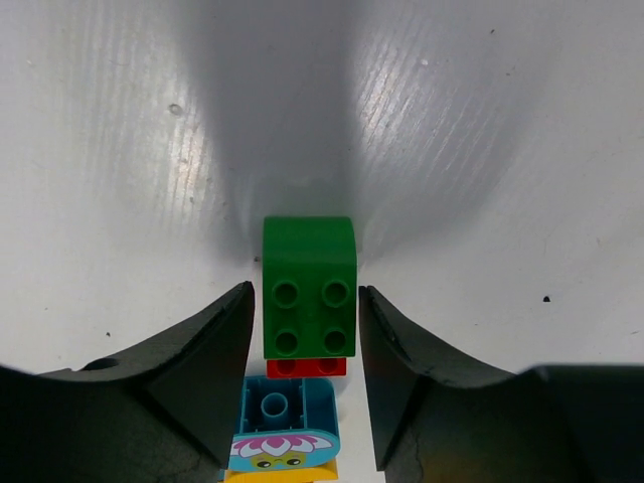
you're the gripper. is the blue brick at (282, 408) less than 4cm from your fingertips? Answer yes or no.
No
How distant is the red brick at (307, 366) from the gripper fingertips? Report lengths in centimetres. Number only.
2.8
Range to the green brick at (309, 287)? Report lengths in centimetres. Number only.
12.8
